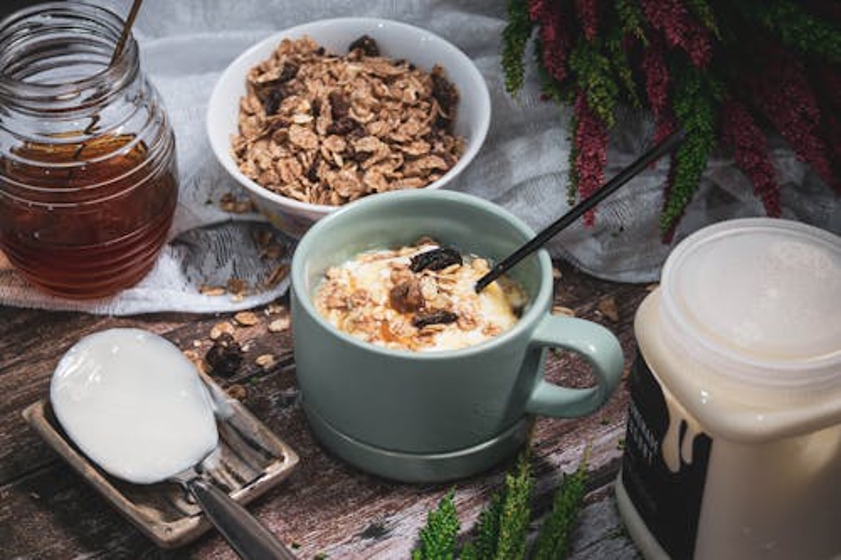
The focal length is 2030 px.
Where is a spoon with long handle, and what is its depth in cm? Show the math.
Position in the image: (582, 207)
Opposite edges: (476, 288), (683, 132)
Span in pixels = √((683 - 476)² + (288 - 132)²) = 259 px
Real span ≈ 10.6 cm
Depth = focal length × real span / span in pixels = 2030 × 10.6 / 259 = 83.1 cm
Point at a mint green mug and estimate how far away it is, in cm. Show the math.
Position in the image: (449, 382)
Opposite edges: (291, 281), (587, 412)
Span in pixels = √((587 - 291)² + (412 - 281)²) = 324 px
Real span ≈ 13.8 cm
Depth = focal length × real span / span in pixels = 2030 × 13.8 / 324 = 86.5 cm
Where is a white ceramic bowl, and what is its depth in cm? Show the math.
Position in the image: (338, 41)
Opposite edges: (211, 138), (473, 64)
Span in pixels = √((473 - 211)² + (138 - 64)²) = 272 px
Real span ≈ 13.7 cm
Depth = focal length × real span / span in pixels = 2030 × 13.7 / 272 = 102.2 cm
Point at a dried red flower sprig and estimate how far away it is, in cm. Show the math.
Position in the image: (589, 152)
Opposite edges: (582, 91), (591, 224)
Span in pixels = √((591 - 582)² + (224 - 91)²) = 133 px
Real span ≈ 6.1 cm
Depth = focal length × real span / span in pixels = 2030 × 6.1 / 133 = 93.1 cm
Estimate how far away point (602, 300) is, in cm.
97.5
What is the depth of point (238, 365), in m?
0.944
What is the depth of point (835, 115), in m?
0.930
